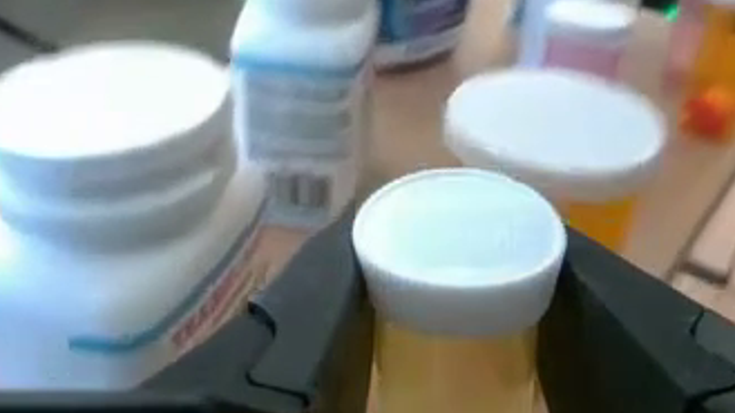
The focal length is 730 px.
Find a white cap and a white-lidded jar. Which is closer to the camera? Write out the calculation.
White cap: pixel (459, 244), depth ≈ 8.9 cm
White-lidded jar: pixel (555, 143), depth ≈ 14.2 cm
Compare the depths: 8.9 < 14.2
Closer: white cap
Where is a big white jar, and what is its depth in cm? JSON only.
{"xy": [112, 222], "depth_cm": 10.2}
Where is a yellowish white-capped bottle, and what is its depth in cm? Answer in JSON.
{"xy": [459, 356], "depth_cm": 9.0}
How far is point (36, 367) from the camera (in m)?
0.10
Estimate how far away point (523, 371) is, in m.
0.10
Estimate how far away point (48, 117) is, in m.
0.11
